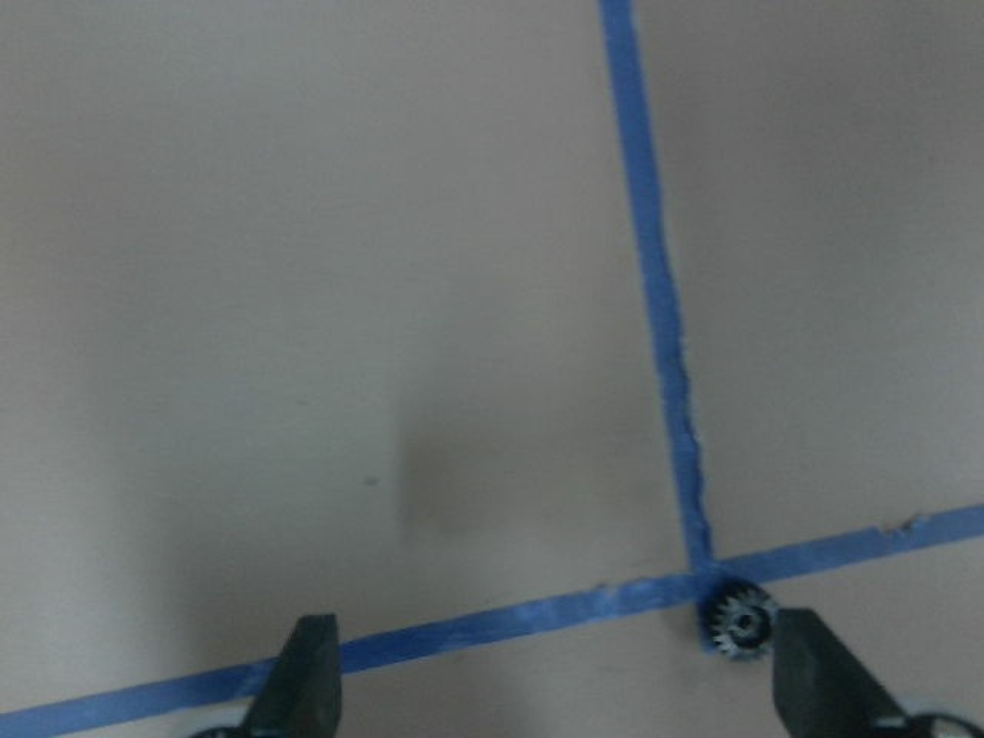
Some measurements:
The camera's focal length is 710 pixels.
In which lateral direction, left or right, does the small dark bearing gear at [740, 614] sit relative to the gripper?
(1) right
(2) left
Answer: 1
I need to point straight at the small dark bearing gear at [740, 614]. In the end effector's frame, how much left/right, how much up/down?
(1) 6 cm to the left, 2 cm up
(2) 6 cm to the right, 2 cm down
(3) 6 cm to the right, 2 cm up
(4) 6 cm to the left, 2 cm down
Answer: 2
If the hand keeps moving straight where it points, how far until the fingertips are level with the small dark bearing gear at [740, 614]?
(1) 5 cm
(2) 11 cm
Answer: 1
